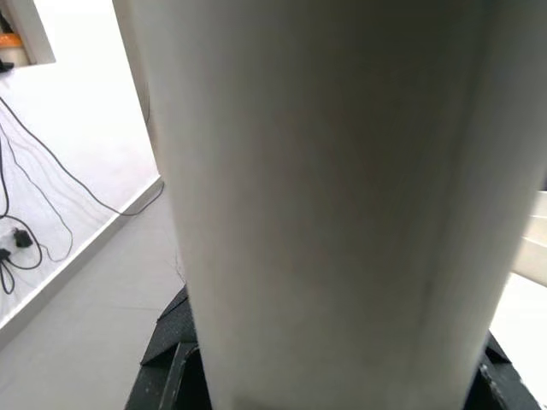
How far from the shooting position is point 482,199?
45 millimetres

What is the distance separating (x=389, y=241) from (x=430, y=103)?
18 mm

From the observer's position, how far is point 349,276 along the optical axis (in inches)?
1.90

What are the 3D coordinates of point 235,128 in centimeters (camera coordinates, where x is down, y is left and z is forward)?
(-0.9, 0.5, 4.4)

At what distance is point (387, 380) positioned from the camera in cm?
5.8

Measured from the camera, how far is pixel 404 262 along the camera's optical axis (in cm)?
4.7

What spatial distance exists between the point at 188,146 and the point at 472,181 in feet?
0.122

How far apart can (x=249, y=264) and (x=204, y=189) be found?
0.041ft

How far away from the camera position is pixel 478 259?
0.048 meters

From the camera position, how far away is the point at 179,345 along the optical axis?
67mm

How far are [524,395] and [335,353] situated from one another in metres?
0.032

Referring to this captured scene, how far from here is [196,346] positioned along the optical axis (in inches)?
2.67

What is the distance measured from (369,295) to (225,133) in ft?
0.099

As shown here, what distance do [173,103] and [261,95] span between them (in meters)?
0.012

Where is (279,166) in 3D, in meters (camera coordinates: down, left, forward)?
(-0.004, 0.000, 0.045)

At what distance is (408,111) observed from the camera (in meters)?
0.042

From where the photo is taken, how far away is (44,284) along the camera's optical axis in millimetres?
1175

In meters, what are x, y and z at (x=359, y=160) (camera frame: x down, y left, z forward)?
(-0.005, -0.010, 0.043)
